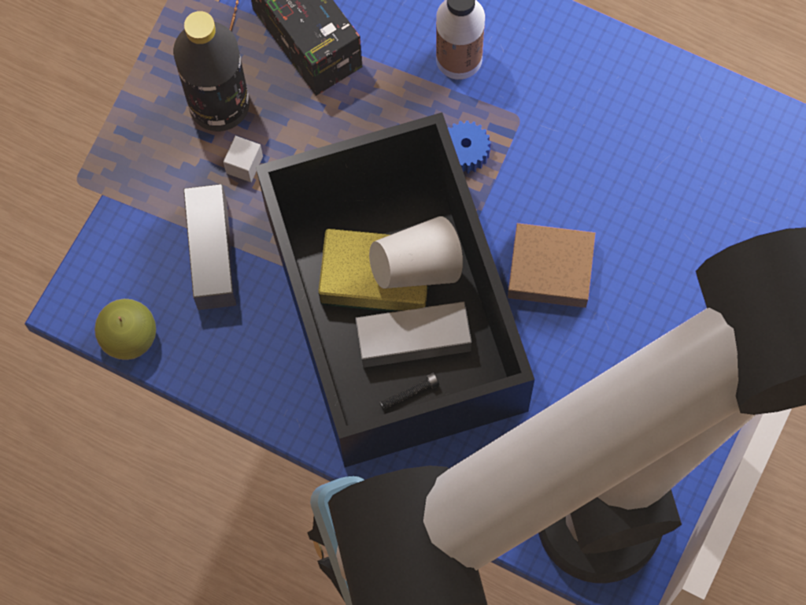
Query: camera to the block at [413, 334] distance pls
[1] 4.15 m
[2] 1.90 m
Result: [2]
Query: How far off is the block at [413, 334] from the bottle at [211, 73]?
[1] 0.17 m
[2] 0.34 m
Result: [2]
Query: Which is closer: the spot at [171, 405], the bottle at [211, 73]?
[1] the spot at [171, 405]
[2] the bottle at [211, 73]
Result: [2]
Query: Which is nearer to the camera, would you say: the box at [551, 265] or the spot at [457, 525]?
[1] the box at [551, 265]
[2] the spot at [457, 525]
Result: [2]
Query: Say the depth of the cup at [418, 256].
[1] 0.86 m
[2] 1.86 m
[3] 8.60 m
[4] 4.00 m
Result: [2]
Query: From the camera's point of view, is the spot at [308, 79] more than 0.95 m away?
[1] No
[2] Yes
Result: [2]
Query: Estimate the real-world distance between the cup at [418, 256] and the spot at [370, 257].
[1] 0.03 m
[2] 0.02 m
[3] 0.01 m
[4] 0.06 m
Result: [4]
